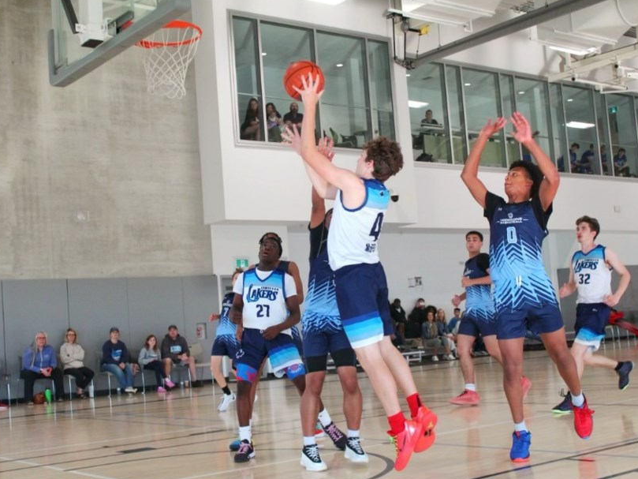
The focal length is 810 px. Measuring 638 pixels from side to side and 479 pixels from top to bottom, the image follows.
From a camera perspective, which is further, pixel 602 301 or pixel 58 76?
pixel 58 76

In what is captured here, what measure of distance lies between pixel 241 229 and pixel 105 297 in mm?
3375

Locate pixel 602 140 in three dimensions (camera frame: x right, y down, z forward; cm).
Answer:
(854, -300, 2459)

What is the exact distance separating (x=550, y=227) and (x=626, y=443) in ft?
61.2

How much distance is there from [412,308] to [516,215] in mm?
16555

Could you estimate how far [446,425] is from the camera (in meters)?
6.96

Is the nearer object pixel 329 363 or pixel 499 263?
pixel 499 263

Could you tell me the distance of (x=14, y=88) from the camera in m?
16.0

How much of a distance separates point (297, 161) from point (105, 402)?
6.78m

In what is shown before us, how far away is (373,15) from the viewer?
1968 centimetres

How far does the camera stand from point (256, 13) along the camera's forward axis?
17.7 meters

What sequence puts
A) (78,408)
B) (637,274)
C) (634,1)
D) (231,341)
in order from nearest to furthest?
(231,341), (78,408), (634,1), (637,274)

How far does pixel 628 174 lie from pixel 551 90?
394 cm

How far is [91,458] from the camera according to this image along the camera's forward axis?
6.44m

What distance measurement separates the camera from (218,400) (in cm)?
1271

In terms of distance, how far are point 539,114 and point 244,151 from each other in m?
9.97

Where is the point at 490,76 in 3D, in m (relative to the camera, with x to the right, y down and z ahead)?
(4.71, -4.47, 22.32)

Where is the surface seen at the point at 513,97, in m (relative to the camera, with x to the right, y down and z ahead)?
(5.39, -3.93, 22.55)

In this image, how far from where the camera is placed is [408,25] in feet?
64.7

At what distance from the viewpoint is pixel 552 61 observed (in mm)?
23590

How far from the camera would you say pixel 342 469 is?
505 centimetres

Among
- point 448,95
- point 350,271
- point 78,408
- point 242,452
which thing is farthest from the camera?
point 448,95

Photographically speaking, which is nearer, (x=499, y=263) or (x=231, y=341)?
(x=499, y=263)
